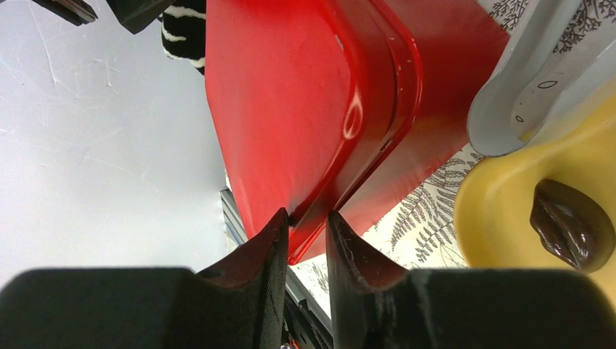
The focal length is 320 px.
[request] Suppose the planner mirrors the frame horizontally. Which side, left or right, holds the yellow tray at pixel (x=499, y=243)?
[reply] Left.
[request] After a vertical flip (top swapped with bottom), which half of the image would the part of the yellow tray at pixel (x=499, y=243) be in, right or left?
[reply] Right.
